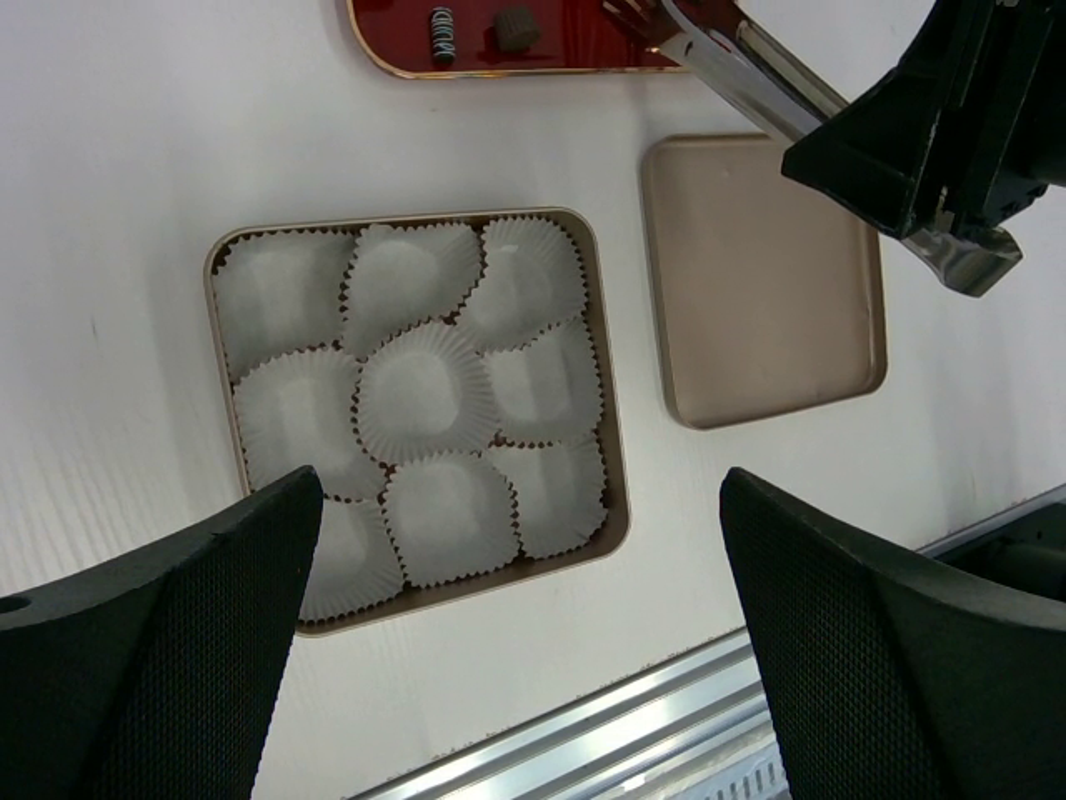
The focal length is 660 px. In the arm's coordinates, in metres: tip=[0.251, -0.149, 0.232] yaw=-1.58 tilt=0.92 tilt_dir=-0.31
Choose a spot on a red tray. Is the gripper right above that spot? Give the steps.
Red tray: pixel (578, 37)
Going straight down, the gripper lands at: (385, 437)
Gap right in the image ~ 0.113 m
Gap up in the image ~ 0.228 m
Image right, in the arm's axes = (cos(yaw), sin(yaw)) = (cos(-1.58), sin(-1.58)) = (-0.009, -1.000)
Image up, in the arm's axes = (-sin(yaw), cos(yaw)) = (1.000, -0.009)
Move = gap right * image right + gap up * image up = 0.113 * (-0.009, -1.000) + 0.228 * (1.000, -0.009) = (0.227, -0.115) m
Target = tip + move = (0.251, -0.149) + (0.227, -0.115) = (0.478, -0.264) m
Distance to move = sqrt(0.227**2 + (-0.115)**2) = 0.254 m
Lined up (within 0.02 m)? 0.254 >= 0.02, so no
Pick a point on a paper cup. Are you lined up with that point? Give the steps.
Paper cup: pixel (450, 504)
Going straight down, the gripper lands at: (385, 437)
Gap right in the image ~ 0.032 m
Gap up in the image ~ -0.036 m
Image right, in the arm's axes = (cos(yaw), sin(yaw)) = (cos(-1.58), sin(-1.58)) = (-0.009, -1.000)
Image up, in the arm's axes = (-sin(yaw), cos(yaw)) = (1.000, -0.009)
Move = gap right * image right + gap up * image up = 0.032 * (-0.009, -1.000) + (-0.036) * (1.000, -0.009) = (-0.036, -0.032) m
Target = tip + move = (0.251, -0.149) + (-0.036, -0.032) = (0.215, -0.181) m
Distance to move = sqrt((-0.036)**2 + (-0.032)**2) = 0.048 m
Lined up (within 0.02 m)? 0.048 >= 0.02, so no
